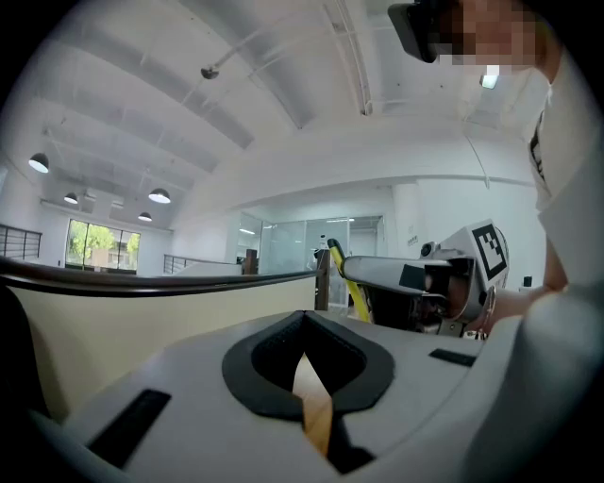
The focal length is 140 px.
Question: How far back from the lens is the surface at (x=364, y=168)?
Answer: 67.3 in

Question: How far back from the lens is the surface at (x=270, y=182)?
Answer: 94.3 in

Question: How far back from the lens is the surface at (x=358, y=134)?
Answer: 71.9 in

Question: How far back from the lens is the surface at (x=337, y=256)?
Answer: 5.9 in

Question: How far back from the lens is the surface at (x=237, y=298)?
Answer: 19.2 in

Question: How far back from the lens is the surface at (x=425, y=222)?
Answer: 52.2 in

